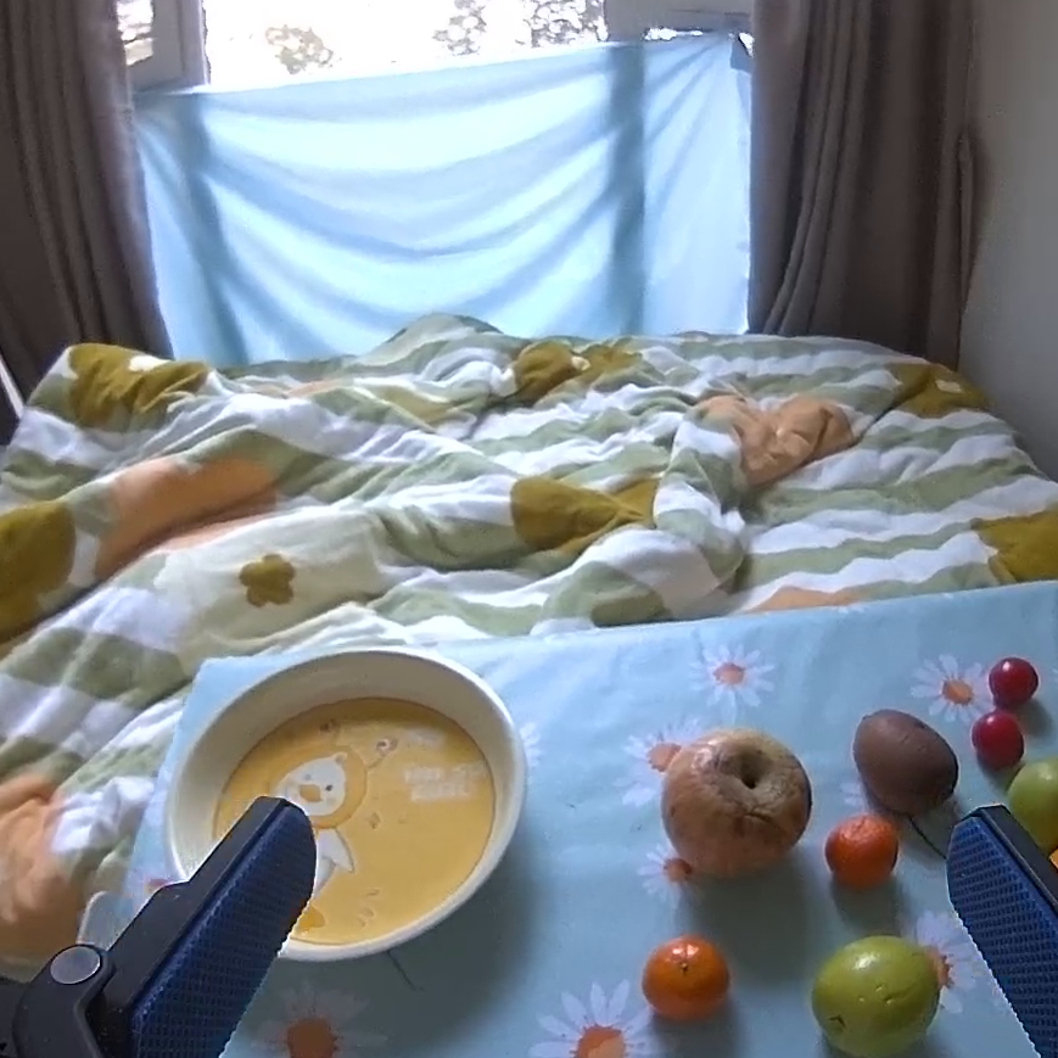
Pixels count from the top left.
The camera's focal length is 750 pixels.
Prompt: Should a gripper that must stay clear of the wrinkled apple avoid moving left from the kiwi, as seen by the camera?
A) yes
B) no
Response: A) yes

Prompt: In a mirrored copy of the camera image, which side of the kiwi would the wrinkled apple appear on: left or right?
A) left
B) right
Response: B) right

